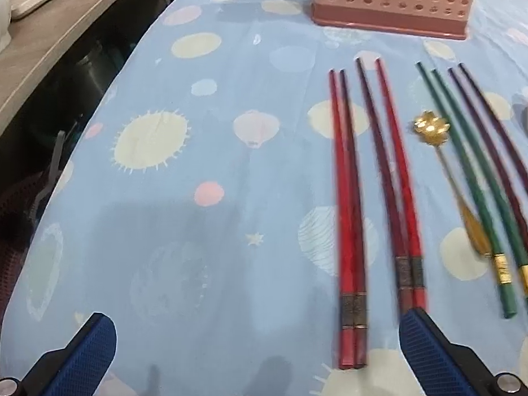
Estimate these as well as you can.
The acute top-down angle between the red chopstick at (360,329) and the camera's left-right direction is 88 degrees.
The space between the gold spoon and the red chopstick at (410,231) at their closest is 12 mm.
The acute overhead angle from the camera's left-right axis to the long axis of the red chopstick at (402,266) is 88 degrees.
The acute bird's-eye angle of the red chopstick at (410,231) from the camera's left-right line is 85 degrees.
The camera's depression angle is 56 degrees.
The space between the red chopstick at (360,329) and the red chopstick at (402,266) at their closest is 16 mm.
